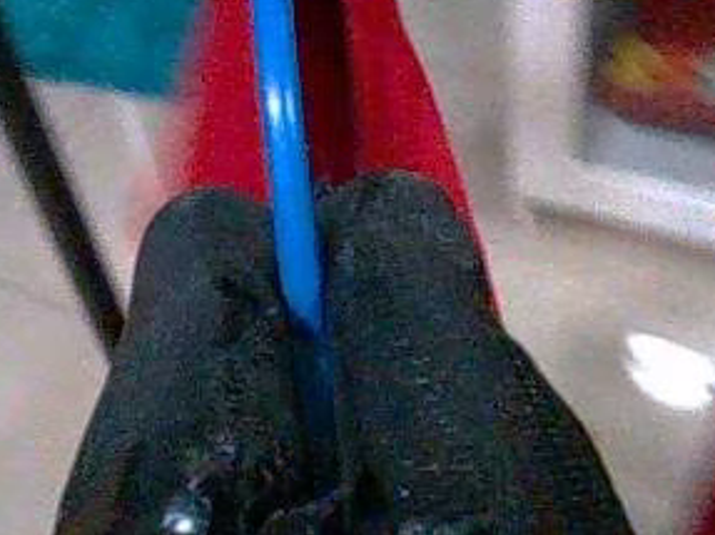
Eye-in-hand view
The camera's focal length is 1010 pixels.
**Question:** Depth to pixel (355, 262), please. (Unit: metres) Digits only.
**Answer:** 0.081

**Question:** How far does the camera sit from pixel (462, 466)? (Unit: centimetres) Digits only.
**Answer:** 6.4

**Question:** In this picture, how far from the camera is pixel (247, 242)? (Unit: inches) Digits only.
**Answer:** 3.3

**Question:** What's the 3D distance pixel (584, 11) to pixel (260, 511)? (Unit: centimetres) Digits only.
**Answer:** 86.8

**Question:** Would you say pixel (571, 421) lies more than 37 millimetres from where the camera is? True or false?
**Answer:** true

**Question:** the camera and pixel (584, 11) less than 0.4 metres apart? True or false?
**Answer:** false

